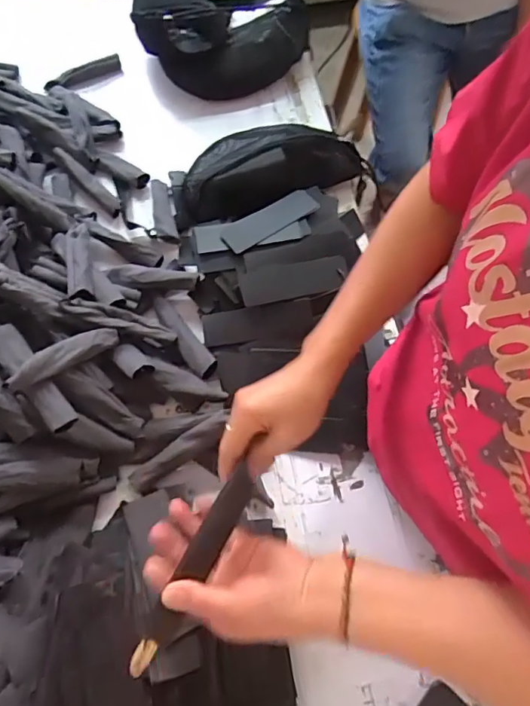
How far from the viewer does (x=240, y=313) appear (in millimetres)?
686

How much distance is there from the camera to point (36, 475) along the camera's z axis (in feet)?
1.92

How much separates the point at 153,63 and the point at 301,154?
16.03 inches

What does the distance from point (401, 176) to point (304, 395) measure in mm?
879

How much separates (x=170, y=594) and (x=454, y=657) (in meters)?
0.21

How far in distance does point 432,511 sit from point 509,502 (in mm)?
123

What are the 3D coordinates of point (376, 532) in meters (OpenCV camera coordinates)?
(0.136, 0.216, 0.654)

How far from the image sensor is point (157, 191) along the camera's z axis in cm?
79.6

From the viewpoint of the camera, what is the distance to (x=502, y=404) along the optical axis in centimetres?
30.1

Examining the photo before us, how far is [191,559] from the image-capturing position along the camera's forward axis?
45.9 cm

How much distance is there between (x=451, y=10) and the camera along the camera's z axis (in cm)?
93.9

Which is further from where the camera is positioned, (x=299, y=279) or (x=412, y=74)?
(x=412, y=74)

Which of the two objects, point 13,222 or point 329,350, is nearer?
point 329,350

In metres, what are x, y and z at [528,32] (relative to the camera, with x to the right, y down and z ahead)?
(0.164, -0.200, 0.297)

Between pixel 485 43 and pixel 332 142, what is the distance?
589mm

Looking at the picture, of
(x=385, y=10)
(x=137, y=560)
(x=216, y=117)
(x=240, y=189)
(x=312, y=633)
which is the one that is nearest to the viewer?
(x=312, y=633)

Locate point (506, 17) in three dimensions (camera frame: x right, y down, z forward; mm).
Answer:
(511, -711, 1005)

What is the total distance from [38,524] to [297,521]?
0.31 meters

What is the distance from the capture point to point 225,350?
688 mm

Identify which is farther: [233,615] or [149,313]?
[149,313]

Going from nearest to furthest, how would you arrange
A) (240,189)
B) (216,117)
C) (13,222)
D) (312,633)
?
1. (312,633)
2. (13,222)
3. (240,189)
4. (216,117)

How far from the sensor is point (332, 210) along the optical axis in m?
0.75

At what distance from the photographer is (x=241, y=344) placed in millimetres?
686
